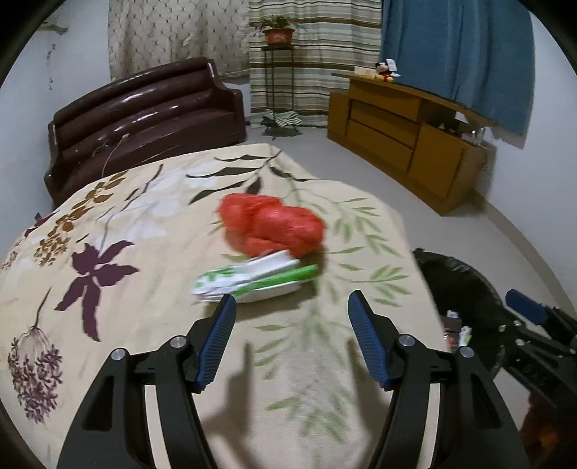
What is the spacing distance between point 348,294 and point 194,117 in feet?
6.674

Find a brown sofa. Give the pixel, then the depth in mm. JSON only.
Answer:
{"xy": [144, 108], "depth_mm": 1462}

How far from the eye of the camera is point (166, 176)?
325 millimetres

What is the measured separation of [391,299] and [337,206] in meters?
0.116

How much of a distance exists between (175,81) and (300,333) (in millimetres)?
2429

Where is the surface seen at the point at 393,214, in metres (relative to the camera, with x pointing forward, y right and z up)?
(0.252, 0.126, 0.035)

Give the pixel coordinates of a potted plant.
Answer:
(277,32)

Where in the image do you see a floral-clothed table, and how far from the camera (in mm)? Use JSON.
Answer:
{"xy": [144, 224], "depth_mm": 214}

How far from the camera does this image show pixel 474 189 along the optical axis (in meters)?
1.223

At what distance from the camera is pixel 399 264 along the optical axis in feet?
0.579

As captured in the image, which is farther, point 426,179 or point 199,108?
point 199,108

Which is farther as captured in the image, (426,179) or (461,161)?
(426,179)

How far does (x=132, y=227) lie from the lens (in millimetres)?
210

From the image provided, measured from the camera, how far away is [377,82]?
109.3 cm

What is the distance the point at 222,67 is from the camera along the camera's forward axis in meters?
1.751

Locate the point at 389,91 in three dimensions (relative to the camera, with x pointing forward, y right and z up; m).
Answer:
(1.067, 0.623, 0.965)

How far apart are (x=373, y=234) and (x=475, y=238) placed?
1.331 metres

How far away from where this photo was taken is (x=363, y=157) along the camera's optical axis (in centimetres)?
162.0

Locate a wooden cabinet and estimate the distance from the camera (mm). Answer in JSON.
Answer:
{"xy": [407, 133], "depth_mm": 1133}

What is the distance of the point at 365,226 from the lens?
20.6 centimetres

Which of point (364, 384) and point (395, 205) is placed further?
point (395, 205)
